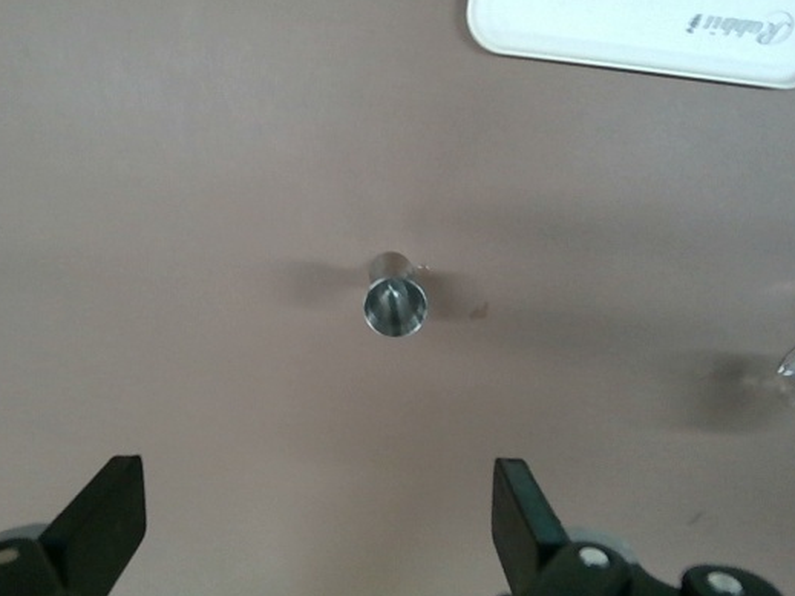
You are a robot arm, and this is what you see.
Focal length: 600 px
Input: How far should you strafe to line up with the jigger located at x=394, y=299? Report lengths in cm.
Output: 3.9 centimeters to the right
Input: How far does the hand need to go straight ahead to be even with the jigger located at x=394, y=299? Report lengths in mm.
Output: 281 millimeters
